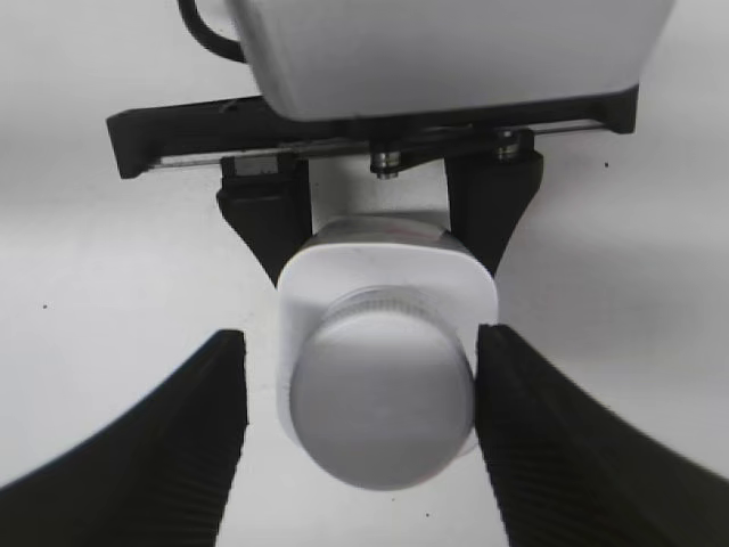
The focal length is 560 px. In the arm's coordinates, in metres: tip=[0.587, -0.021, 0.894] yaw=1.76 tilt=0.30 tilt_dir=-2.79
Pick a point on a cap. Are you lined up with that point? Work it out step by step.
Cap: pixel (381, 389)
Going straight down, the gripper lands at: (361, 369)
Gap right in the image ~ 0.004 m
Gap up in the image ~ 0.000 m
Image right, in the arm's axes = (cos(yaw), sin(yaw)) = (cos(1.76), sin(1.76)) = (-0.188, 0.982)
Image up, in the arm's axes = (-sin(yaw), cos(yaw)) = (-0.982, -0.188)
Move = gap right * image right + gap up * image up = 0.004 * (-0.188, 0.982) + 0.000 * (-0.982, -0.188) = (-0.001, 0.004) m
New position = tip + move = (0.587, -0.021) + (-0.001, 0.004) = (0.586, -0.017) m
Length of the move = sqrt((-0.001)**2 + 0.004**2) = 0.004 m
Lined up (within 0.02 m)? 0.004 < 0.02, so yes
